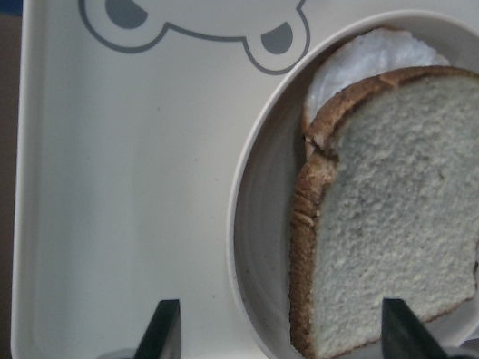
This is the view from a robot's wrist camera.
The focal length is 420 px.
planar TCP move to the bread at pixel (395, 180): Right: 5.5 cm; up: 4.7 cm.
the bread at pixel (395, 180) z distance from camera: 19.0 cm.
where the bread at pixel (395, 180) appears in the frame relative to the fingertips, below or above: Above.
